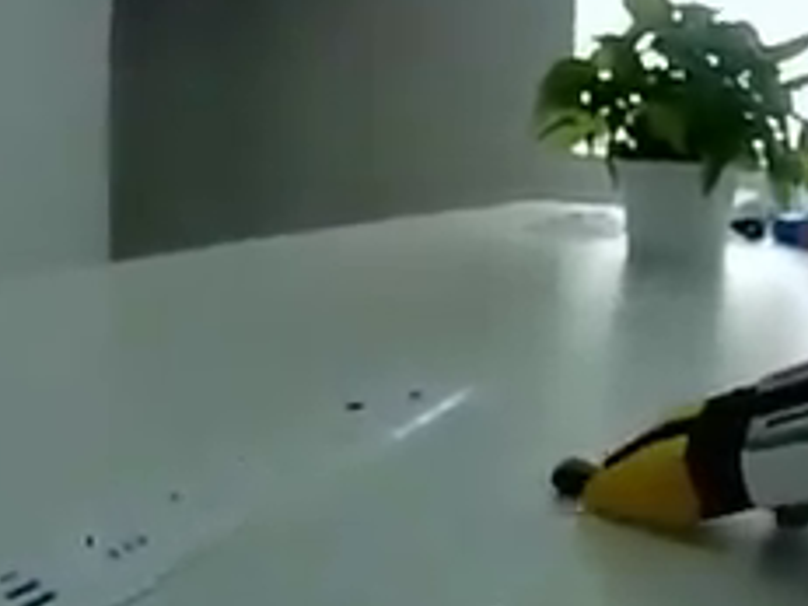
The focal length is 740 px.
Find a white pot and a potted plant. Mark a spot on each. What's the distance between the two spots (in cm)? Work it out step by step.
White pot: at (676, 225), depth ≈ 84.4 cm
Potted plant: at (687, 103), depth ≈ 78.3 cm
Offset across the image ≈ 13.2 cm
Depth offset = 84.4 - 78.3 = 6.1 cm
Total distance = sqrt(offset across the image^2 + depth offset^2) = sqrt(13.2^2 + 6.1^2) = 14.5 cm
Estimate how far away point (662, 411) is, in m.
0.38
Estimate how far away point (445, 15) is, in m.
2.31
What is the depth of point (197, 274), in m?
0.73
